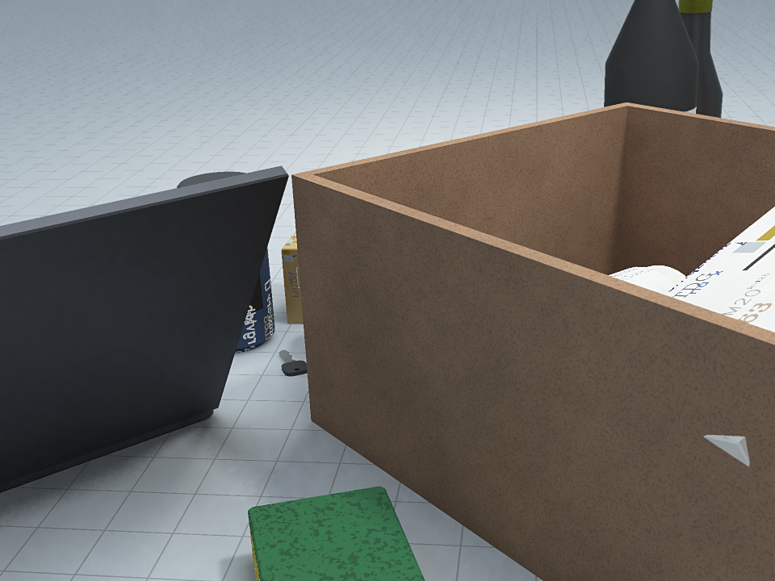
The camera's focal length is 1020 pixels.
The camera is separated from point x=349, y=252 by fifty-nine centimetres.
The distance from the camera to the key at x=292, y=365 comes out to seventy-six centimetres.
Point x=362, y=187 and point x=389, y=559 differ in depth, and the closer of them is point x=389, y=559.
